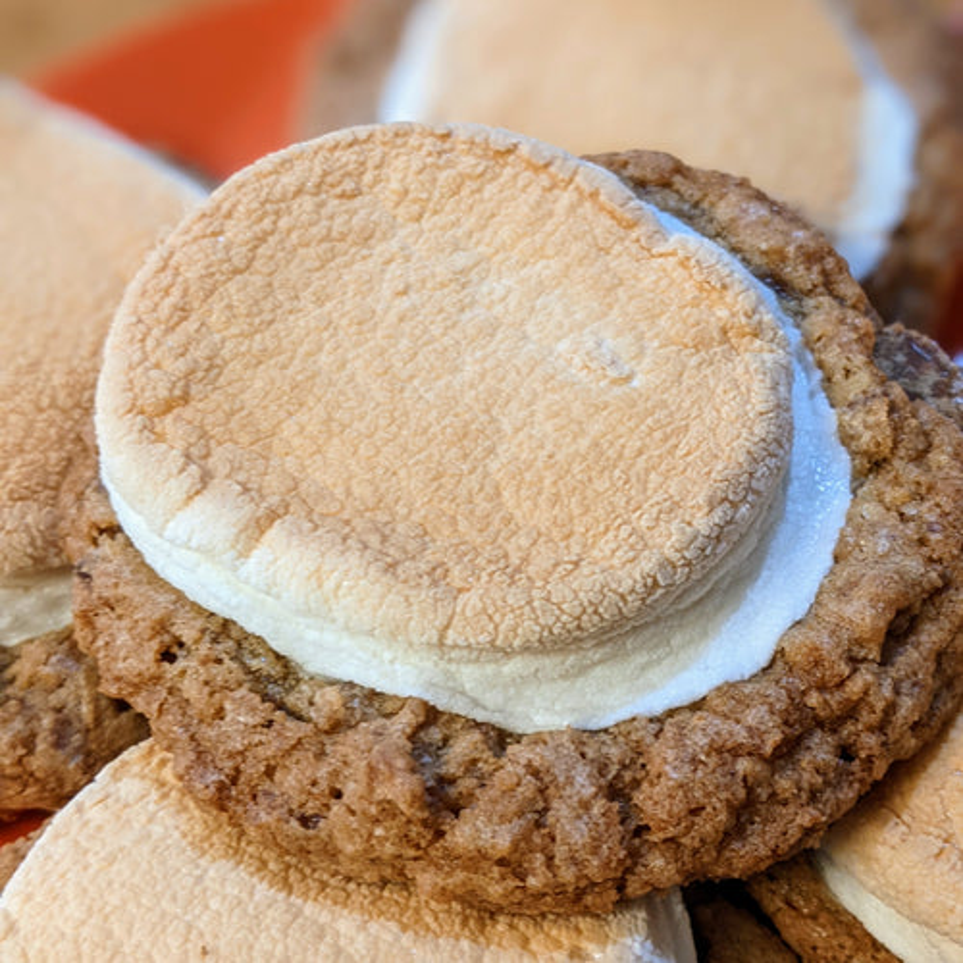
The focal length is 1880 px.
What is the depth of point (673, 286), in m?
0.123
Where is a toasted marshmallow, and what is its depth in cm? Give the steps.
Position in the image: (472, 432)
Edges: (120, 316), (831, 542)
Span in pixels = √((831 - 120)² + (542 - 316)²) = 746 px
Actual span ≈ 4.7 cm
Distance from the camera = focal length × actual span / span in pixels = 1880 × 4.7 / 746 = 11.8 cm
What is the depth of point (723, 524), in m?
0.114
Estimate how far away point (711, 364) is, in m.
0.121
